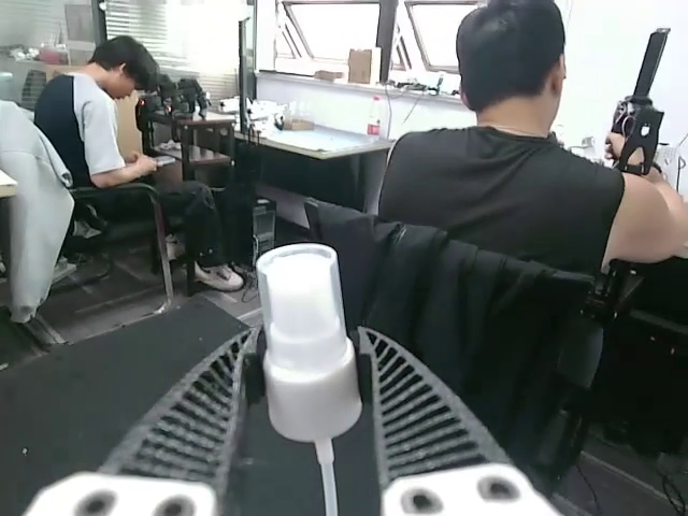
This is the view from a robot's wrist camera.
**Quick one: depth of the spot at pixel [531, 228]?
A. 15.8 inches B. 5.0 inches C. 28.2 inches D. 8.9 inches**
C

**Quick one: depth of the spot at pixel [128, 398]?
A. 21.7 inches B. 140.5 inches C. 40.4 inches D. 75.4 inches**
A

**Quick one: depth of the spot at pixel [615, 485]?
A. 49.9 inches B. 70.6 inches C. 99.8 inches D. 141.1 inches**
A

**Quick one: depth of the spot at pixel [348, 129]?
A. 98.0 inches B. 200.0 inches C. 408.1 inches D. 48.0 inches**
A

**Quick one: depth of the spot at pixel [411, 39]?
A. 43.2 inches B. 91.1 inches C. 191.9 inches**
B

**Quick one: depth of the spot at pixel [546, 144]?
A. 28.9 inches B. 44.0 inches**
A

